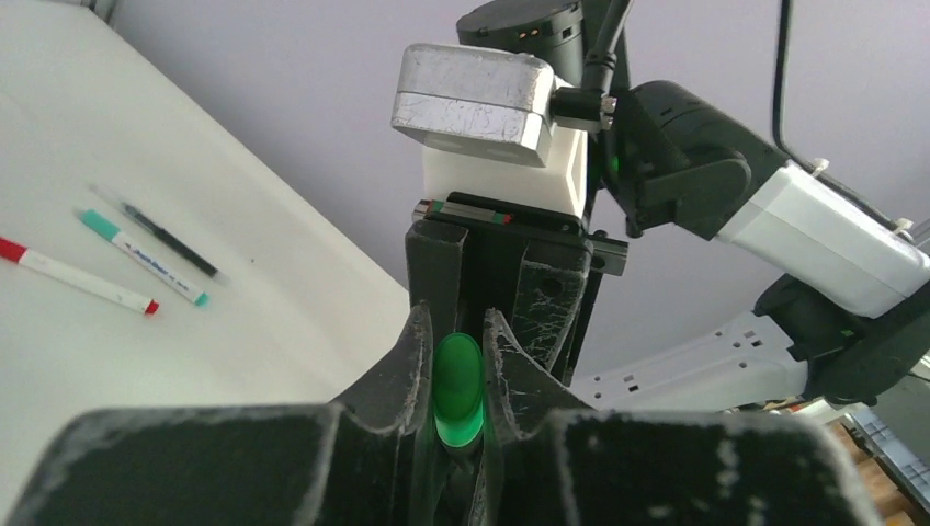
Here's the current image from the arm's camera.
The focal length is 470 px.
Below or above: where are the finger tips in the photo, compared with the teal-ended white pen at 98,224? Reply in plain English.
In the photo, the finger tips are below the teal-ended white pen at 98,224.

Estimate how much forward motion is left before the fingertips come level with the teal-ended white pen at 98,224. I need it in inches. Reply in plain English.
For the fingertips to be even with the teal-ended white pen at 98,224, the arm must advance 7.2 inches.

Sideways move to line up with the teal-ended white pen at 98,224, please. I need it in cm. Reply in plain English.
To line the gripper up with the teal-ended white pen at 98,224, it needs to move 29.4 centimeters to the left.

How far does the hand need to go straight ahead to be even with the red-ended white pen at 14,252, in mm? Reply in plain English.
Ignoring sideways offset, the red-ended white pen at 14,252 is ahead of the fingertips along the tool axis by 129 millimeters.

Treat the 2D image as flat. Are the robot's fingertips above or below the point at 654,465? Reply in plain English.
The robot's fingertips appear above the point at 654,465 in the 2D image.

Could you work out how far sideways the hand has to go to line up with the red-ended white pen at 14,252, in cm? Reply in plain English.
I need to move sideways to line up with the red-ended white pen at 14,252, and the move is 30.7 centimeters to the left.

